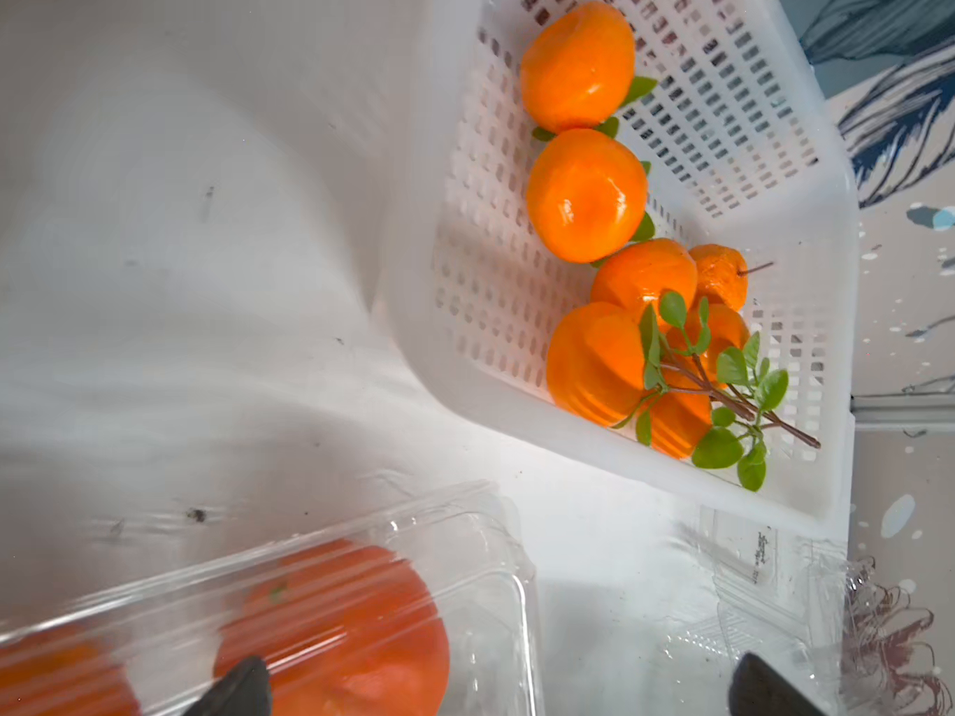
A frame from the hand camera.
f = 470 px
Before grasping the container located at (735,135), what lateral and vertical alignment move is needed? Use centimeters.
right 17 cm and up 10 cm
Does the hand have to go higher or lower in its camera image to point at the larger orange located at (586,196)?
up
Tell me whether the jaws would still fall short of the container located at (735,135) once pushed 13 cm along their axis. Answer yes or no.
yes
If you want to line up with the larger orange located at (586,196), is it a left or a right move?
right
